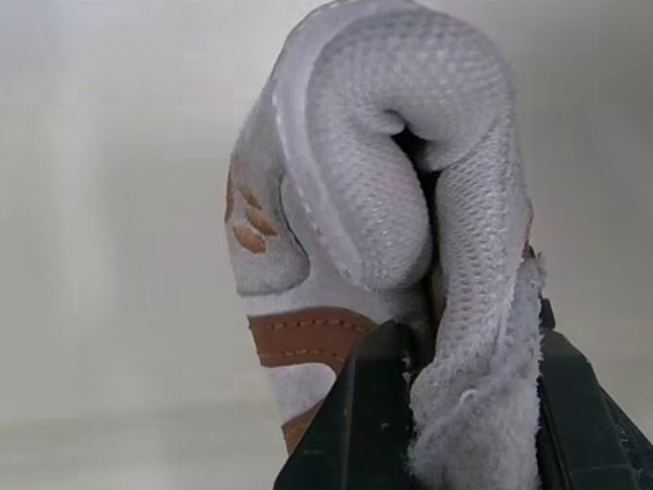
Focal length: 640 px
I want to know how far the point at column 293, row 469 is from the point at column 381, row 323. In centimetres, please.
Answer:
About 3.2 cm, straight-line.
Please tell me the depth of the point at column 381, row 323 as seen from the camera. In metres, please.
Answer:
I'd say 0.092 m.
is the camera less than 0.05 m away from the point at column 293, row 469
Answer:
No.
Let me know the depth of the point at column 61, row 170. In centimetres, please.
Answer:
I'd estimate 19.5 cm.
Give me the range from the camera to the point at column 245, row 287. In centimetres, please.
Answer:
The point at column 245, row 287 sits about 10.8 cm away.
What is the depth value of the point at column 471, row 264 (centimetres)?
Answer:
Maybe 6.8 cm.
